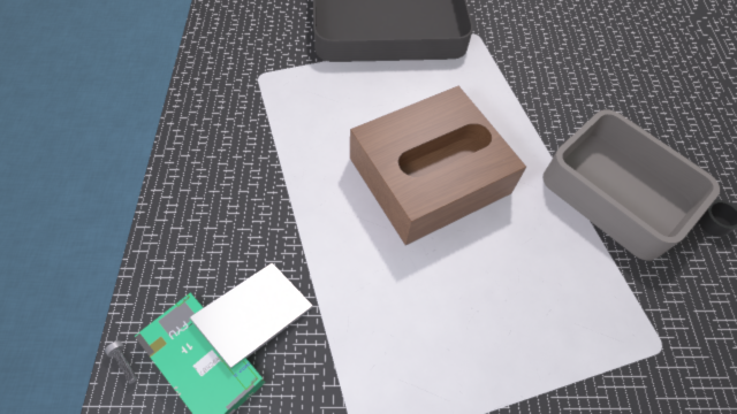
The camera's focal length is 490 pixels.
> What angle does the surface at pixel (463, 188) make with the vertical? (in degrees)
89°
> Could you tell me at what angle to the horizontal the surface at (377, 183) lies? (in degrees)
90°
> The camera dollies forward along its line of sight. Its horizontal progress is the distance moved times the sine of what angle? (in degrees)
30°
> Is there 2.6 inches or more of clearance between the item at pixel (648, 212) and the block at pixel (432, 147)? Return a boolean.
False
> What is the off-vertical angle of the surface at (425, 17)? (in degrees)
90°
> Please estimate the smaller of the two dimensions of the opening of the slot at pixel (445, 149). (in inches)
1.4 inches
